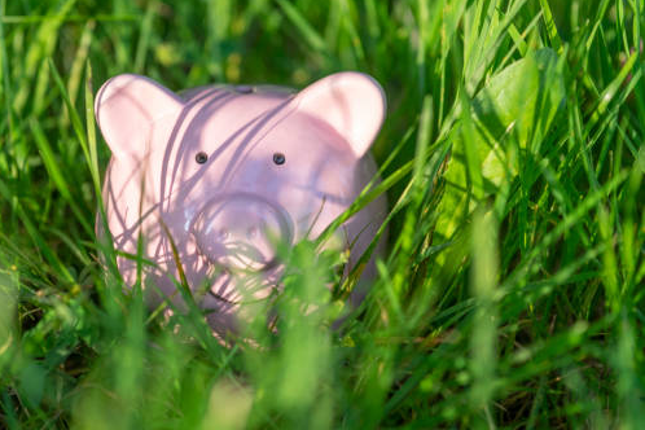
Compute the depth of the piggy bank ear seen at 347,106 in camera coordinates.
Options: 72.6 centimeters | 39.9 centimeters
39.9 centimeters
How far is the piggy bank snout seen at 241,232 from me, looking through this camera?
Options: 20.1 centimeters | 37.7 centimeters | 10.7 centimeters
37.7 centimeters
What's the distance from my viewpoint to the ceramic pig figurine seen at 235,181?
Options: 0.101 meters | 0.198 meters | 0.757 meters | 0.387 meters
0.387 meters
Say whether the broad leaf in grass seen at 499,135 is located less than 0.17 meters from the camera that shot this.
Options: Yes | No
No
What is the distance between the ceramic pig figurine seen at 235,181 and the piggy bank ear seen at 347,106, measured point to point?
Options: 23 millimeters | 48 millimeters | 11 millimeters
48 millimeters
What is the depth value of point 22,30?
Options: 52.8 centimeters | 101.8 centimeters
52.8 centimeters
